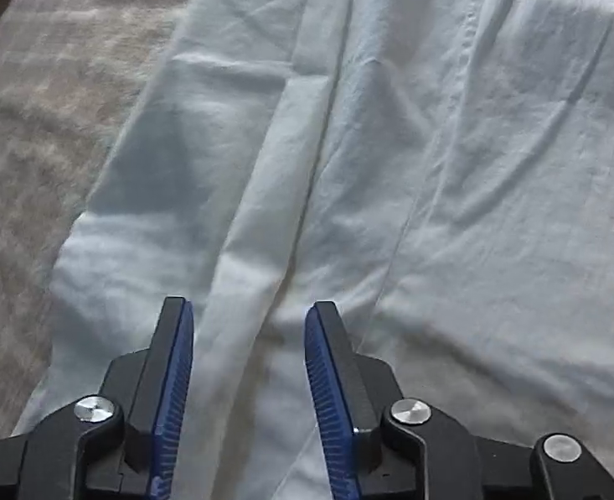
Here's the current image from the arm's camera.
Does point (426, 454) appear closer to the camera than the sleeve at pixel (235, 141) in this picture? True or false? true
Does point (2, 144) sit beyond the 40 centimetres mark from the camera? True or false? false
